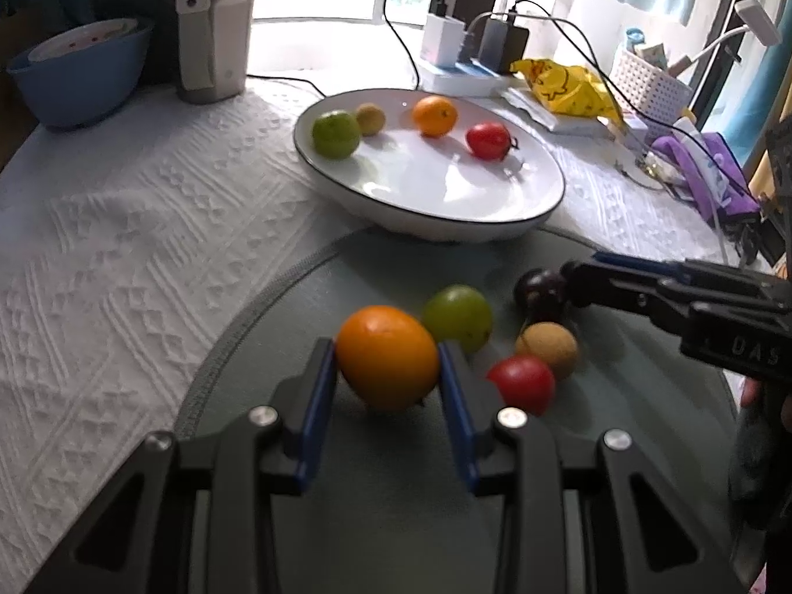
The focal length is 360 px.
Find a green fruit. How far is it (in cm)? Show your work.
Pixel: (459, 312)
Opposite edges: (426, 303), (492, 329)
Span in the image = √((492 - 426)² + (329 - 303)²) = 71 px
Real span ≈ 2.9 cm
Depth = focal length · real span / span in the image = 360 · 2.9 / 71 = 14.7 cm
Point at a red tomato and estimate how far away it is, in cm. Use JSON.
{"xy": [524, 380], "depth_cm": 11.6}
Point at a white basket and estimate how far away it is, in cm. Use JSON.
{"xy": [656, 94], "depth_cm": 33.0}
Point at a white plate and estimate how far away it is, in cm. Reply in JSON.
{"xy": [404, 181], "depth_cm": 22.0}
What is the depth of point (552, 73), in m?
0.320
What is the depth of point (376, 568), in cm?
8.6
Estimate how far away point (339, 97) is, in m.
0.249
